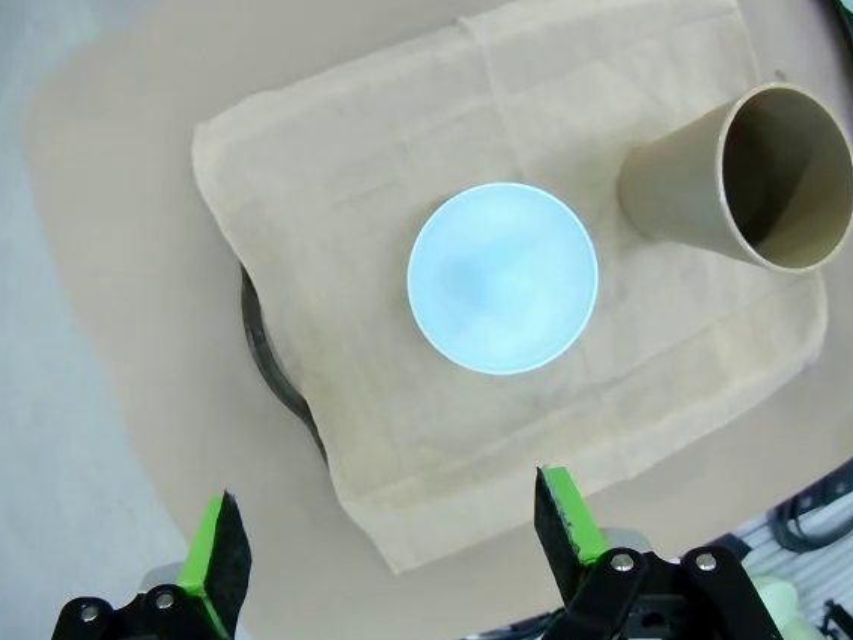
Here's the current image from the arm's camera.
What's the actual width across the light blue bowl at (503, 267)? about 11.4 centimeters
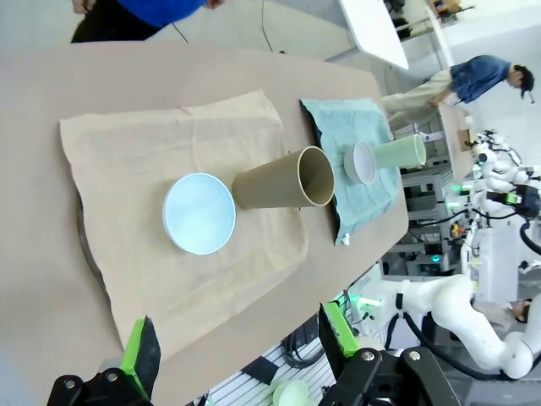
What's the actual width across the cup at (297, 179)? about 7.2 centimeters
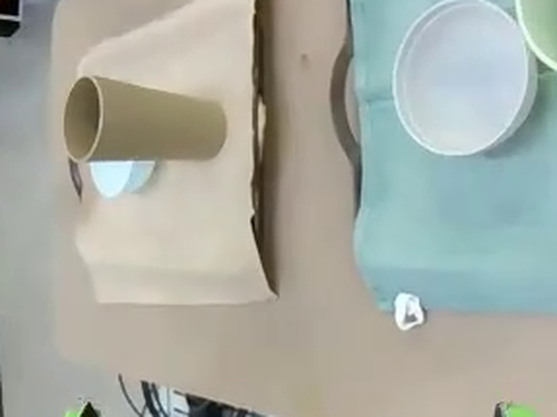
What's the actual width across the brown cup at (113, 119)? about 7.2 centimeters
